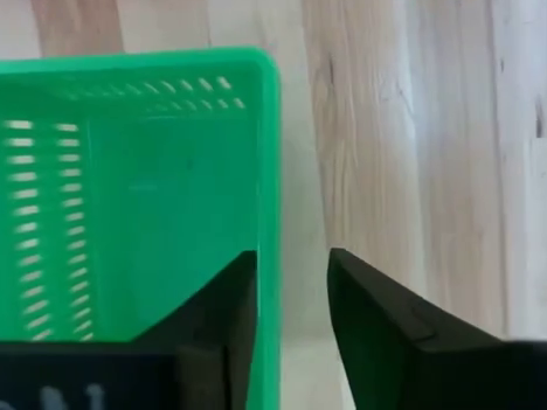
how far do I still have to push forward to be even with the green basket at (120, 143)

9.0cm

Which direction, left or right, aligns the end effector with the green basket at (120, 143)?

left

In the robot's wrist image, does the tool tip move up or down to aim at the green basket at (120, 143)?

up

